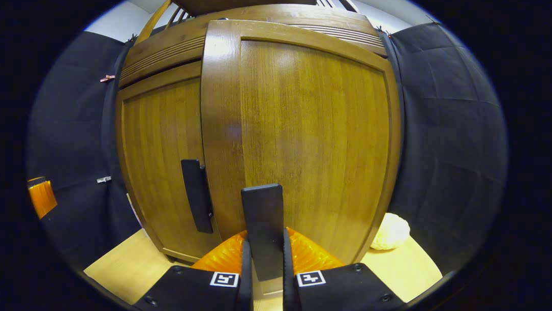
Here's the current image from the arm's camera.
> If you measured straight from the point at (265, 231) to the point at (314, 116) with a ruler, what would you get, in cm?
It comes to 11.6 cm.
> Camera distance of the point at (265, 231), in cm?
That's 10.8 cm.
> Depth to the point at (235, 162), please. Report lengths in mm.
The point at (235, 162) sits about 125 mm away.
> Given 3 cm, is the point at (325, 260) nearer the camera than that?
no
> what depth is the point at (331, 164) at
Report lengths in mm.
Its depth is about 159 mm.
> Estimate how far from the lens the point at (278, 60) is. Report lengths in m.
It's 0.121 m away.
